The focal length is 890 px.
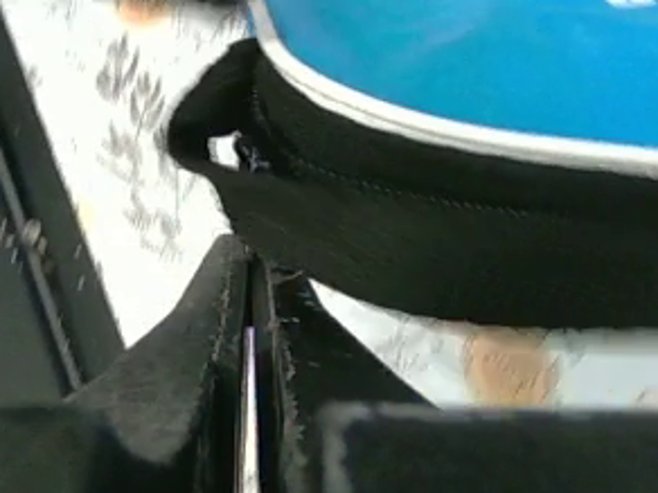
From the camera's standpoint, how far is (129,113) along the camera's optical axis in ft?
1.163

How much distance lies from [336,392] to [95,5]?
33.2 cm

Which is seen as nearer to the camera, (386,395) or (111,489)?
(111,489)

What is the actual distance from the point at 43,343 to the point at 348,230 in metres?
0.222

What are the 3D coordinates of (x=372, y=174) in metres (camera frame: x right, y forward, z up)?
(0.006, 0.126, 0.010)

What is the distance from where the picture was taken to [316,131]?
4.85 inches

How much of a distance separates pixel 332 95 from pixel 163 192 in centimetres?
22.8

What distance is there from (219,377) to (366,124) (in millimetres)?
46

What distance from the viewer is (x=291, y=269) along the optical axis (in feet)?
0.417

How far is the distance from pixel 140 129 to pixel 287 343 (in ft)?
0.883

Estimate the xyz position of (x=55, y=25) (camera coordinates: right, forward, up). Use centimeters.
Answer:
(-12.1, 37.6, 9.8)

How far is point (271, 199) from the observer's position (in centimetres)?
12.9

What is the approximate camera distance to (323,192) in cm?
12.9

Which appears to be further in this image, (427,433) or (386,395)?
(386,395)

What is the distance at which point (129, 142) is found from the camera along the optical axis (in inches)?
13.77

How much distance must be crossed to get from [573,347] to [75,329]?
17.5cm

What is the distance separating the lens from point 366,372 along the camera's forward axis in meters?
0.091

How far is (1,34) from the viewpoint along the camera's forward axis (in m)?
0.378

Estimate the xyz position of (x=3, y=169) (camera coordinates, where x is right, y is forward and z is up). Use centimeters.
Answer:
(-13.4, 35.3, 3.1)

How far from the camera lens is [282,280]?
0.122 metres
